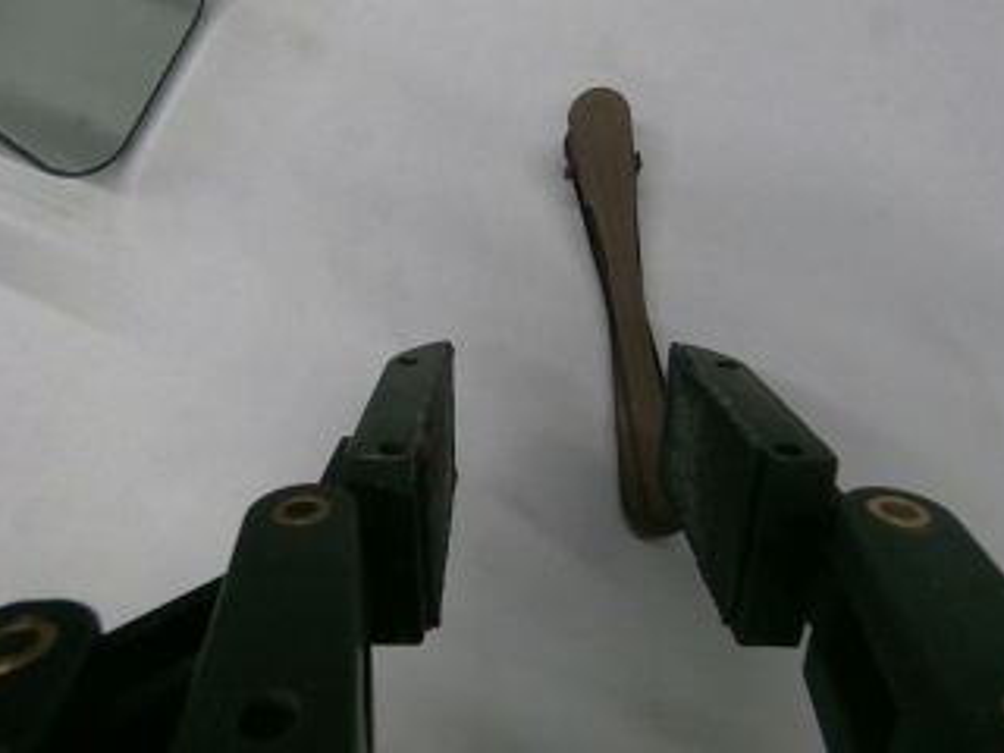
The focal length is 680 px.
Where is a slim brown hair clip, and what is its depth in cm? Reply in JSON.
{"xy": [619, 268], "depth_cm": 13.0}
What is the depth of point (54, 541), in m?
0.129
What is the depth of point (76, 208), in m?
0.142
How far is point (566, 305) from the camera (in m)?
0.132
